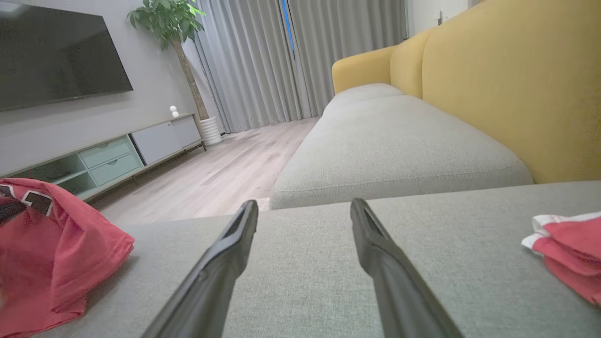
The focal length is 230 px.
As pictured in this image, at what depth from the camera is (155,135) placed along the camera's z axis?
2225mm

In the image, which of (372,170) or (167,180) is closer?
(372,170)

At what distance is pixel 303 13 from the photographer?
2.945 metres

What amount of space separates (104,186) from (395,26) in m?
3.487

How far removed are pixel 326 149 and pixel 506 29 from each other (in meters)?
0.496

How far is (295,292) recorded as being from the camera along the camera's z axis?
218 millimetres

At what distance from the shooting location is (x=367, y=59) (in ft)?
7.567

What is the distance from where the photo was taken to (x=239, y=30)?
318.8 centimetres

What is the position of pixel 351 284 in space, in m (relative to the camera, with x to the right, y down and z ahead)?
(0.047, 0.089, 0.214)

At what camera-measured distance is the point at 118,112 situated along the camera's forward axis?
2239mm

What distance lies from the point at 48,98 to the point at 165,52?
1578 mm

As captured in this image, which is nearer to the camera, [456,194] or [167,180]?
[456,194]

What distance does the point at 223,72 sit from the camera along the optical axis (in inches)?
136.42

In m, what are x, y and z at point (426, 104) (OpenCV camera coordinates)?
(0.532, -0.353, 0.973)

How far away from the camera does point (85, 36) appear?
1917 mm

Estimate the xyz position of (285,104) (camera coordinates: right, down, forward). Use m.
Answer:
(-0.230, -1.253, 3.499)

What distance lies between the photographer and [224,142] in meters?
3.234

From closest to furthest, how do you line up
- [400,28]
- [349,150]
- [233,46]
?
[349,150]
[400,28]
[233,46]

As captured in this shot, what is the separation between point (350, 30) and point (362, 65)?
950 millimetres

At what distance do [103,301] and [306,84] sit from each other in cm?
346.3

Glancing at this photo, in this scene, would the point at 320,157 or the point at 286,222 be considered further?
the point at 320,157

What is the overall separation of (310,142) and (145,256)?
0.577 m

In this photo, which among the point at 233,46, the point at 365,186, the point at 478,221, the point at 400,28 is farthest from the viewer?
the point at 233,46
